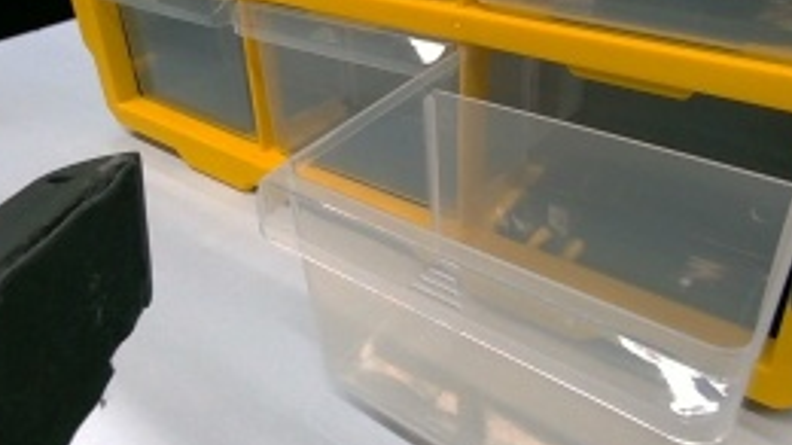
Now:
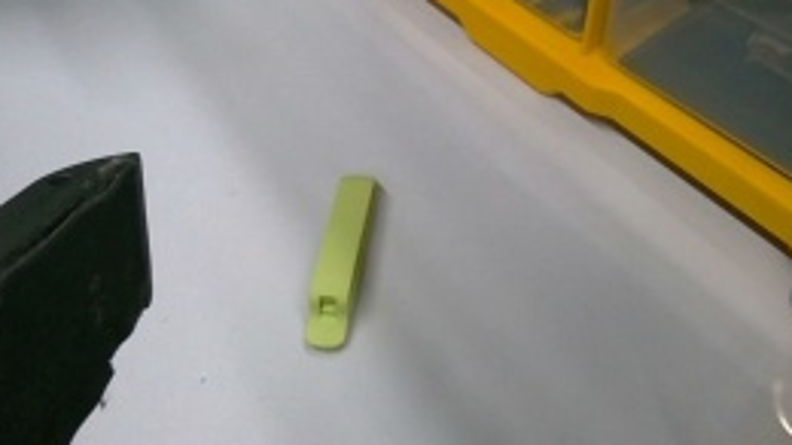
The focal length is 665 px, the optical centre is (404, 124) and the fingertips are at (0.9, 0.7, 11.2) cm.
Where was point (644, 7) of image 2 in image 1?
[307, 113]
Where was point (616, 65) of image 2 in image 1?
[287, 153]
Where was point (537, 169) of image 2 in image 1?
[234, 239]
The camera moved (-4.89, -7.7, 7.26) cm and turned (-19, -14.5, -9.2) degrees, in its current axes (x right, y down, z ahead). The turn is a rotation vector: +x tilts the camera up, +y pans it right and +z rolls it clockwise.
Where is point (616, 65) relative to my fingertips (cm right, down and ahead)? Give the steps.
Match in image 1: (287, 153)
Lens distortion: small
Corrected for the turn = (287, 153) rotated by (19, 14.5, 9.2) degrees = (471, -78)
Parallax in x = 471 − 616 = -145 px
Pixels from centre = 471 − 404 = 67 px
Depth = (focal length × move right − pixels from centre × move ahead) / parallax = (665 × (-4.89) − 67 × 7.26) / (-145) = (-3251.85 − 486.42) / (-145) = -3738.27 / (-145) = 25.8 cm
Right of the camera = (x − centre x) × depth / focal length = (616 − 404) × 25.8 / 665 = 8.2 cm
Down from the camera = (y − centre y) × depth / focal length = (65 − 124) × 25.8 / 665 = -2.3 cm
From the fingertips = (right, down, depth) − fingertips = (8.2, -2.3, 25.8) − (0.9, 0.7, 11.2) = (7.3, -3.0, 14.6) cm
Between the fingers? no
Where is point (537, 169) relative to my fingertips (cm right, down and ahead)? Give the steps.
Match in image 1: (234, 239)
Lens distortion: small
Corrected for the turn = (234, 239) rotated by (19, 14.5, 9.2) degrees = (408, 2)
Parallax in y = 2 − 169 = -167 px
Pixels from centre = 2 − 124 = -122 px
Depth = (focal length × move down − pixels from centre × move ahead) / parallax = (665 × (-7.7) − (-122) × 7.26) / (-167) = (-5120.5 − (-885.72)) / (-167) = -4234.78 / (-167) = 25.4 cm
Right of the camera = (x − centre x) × depth / focal length = (537 − 404) × 25.4 / 665 = 5.1 cm
Down from the camera = (y − centre y) × depth / focal length = (169 − 124) × 25.4 / 665 = 1.7 cm
From the fingertips = (right, down, depth) − fingertips = (5.1, 1.7, 25.4) − (0.9, 0.7, 11.2) = (4.2, 1.0, 14.2) cm
Between the fingers? no
